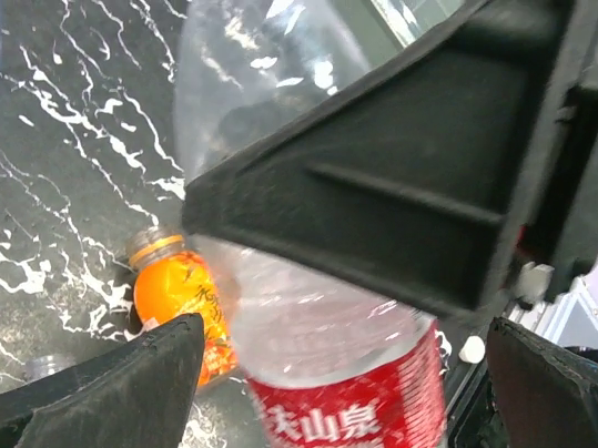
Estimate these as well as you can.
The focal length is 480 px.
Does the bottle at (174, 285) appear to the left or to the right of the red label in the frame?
left
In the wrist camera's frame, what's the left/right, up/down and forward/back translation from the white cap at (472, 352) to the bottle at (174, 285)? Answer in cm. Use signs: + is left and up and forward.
25.9, 8.5, -24.1
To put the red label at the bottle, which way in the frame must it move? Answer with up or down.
up
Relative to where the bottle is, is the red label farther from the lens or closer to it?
closer
